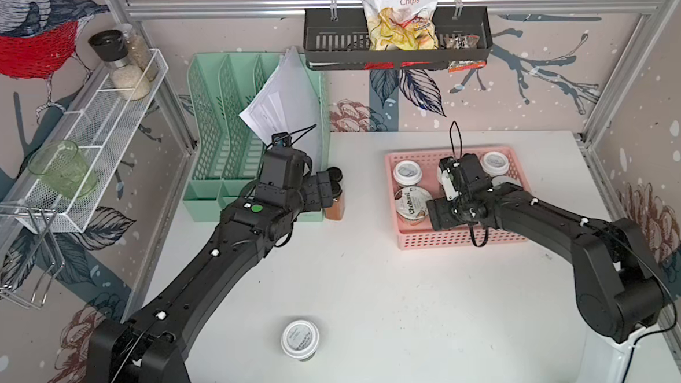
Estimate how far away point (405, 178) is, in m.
1.05
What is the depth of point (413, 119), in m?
1.25
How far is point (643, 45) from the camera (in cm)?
100.5
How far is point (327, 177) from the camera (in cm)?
78.1
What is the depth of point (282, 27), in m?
1.03
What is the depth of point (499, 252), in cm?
99.2
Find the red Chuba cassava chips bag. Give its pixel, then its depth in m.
(399, 18), 0.870 m
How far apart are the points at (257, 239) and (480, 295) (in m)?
0.57
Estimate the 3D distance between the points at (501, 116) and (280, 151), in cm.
80.9
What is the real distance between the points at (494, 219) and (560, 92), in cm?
66.6
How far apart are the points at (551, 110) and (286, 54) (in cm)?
77.1
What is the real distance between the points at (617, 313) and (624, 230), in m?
0.10
